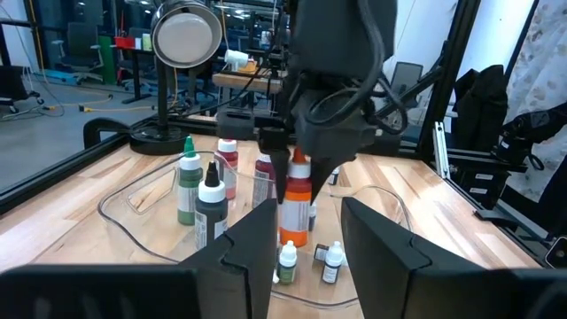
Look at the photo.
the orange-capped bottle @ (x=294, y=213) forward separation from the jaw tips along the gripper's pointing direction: 18.0 cm
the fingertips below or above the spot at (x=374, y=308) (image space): above
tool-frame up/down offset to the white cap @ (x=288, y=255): 14.8 cm down
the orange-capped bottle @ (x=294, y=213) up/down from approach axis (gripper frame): 10.4 cm down
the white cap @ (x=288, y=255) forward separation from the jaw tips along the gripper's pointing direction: 16.4 cm
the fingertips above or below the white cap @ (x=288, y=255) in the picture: above
